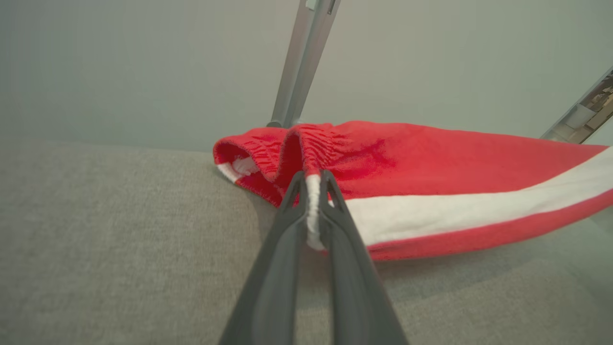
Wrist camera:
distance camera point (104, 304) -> ~11.1 cm
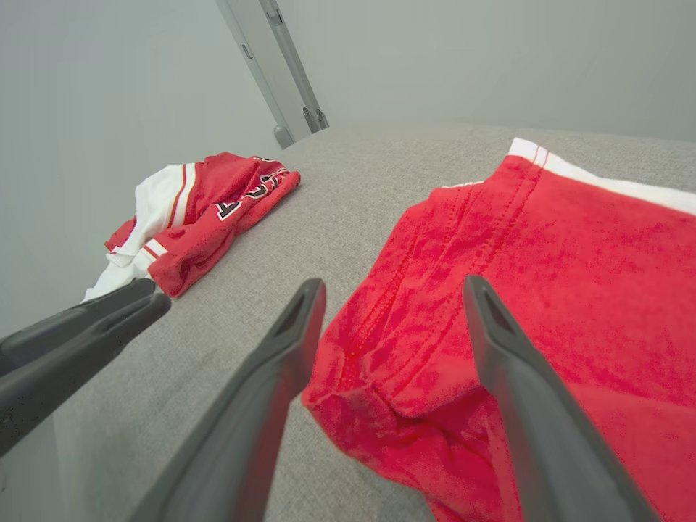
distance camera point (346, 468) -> ~16.5 cm
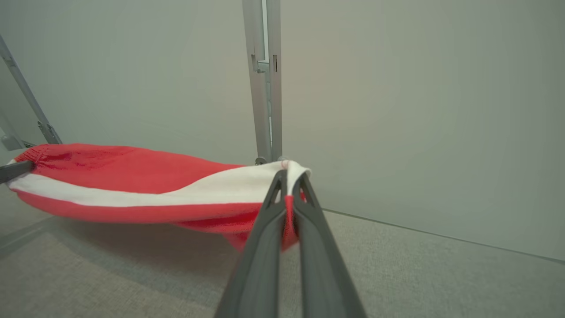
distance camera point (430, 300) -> ~21.0 cm
